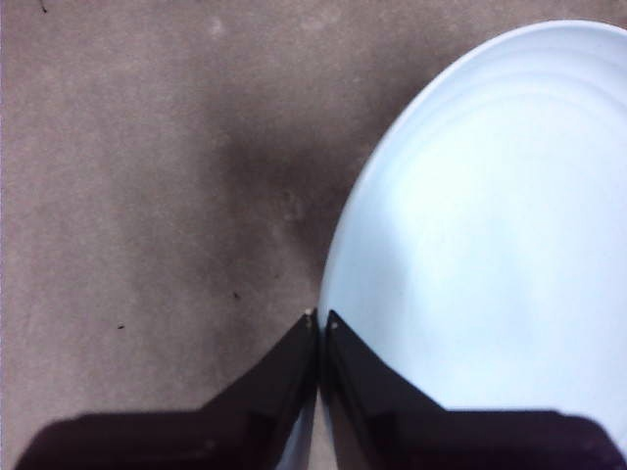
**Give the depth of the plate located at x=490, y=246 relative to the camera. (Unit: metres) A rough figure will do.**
~0.17 m

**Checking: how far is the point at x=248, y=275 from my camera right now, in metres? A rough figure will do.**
~0.29 m

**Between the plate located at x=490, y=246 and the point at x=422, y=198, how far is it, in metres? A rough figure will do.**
~0.04 m

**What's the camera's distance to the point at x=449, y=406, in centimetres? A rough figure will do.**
~17 cm

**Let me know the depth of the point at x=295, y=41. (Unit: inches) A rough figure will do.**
~13 in

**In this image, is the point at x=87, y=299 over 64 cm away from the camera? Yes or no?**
No

